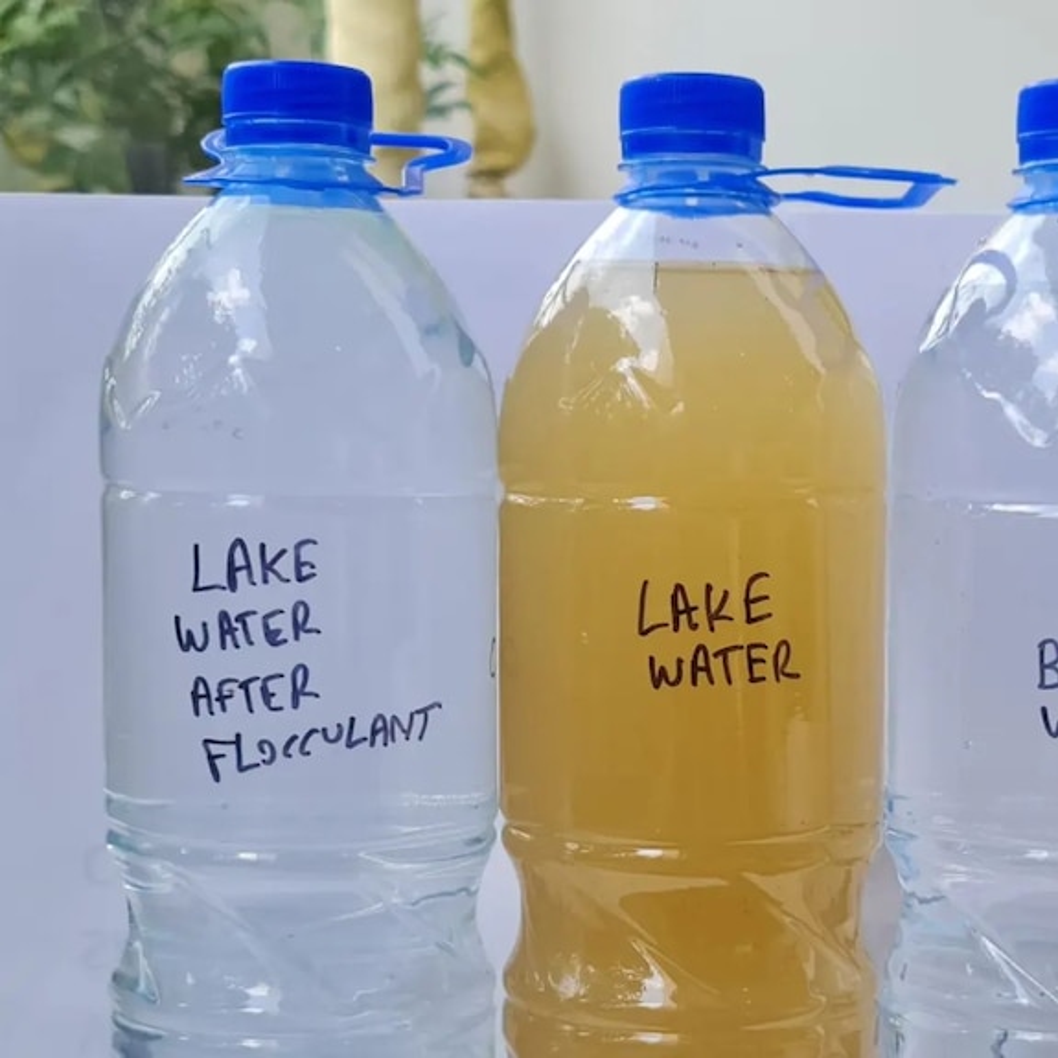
camera depth of the blue bottle cap @ column 297, row 103 (m):
0.497
the blue bottle cap @ column 297, row 103 overall length (m):
0.031
